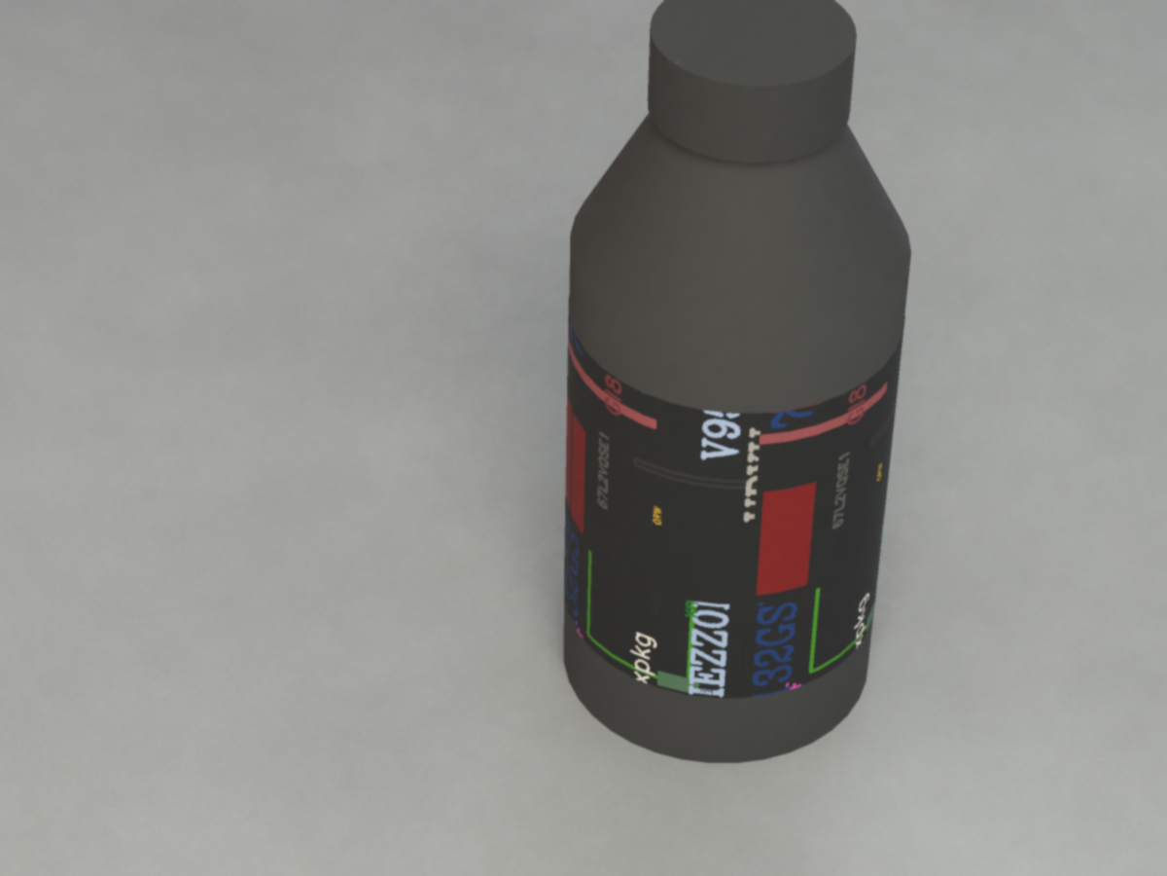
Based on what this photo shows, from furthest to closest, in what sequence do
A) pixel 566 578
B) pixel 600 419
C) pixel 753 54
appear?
pixel 566 578
pixel 600 419
pixel 753 54

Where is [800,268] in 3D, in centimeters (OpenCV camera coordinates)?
(3.2, -2.5, 44.3)

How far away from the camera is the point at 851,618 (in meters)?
0.492

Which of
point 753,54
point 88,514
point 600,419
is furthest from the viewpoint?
point 88,514

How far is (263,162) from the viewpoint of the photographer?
631 mm

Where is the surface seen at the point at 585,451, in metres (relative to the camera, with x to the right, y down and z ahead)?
(0.000, 0.002, 0.474)

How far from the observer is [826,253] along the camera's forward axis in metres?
0.444

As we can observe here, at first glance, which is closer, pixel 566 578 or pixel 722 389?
pixel 722 389

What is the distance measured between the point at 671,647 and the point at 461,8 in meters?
0.238

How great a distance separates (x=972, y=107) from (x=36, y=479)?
0.223m

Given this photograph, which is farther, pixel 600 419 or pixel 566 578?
pixel 566 578

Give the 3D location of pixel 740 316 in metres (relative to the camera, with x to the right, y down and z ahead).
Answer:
(0.023, -0.018, 0.443)

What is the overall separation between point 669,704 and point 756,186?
96mm

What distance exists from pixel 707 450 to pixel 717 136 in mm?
50

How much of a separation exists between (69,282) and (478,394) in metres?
0.088

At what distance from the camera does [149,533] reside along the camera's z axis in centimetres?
54.1

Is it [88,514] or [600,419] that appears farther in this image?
[88,514]

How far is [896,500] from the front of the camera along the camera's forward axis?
0.551 metres

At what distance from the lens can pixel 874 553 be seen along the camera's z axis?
1.608 ft

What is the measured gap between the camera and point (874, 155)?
0.637 metres

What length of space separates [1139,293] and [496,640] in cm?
16.2

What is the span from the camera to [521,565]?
53.6cm

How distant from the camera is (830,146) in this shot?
444 millimetres
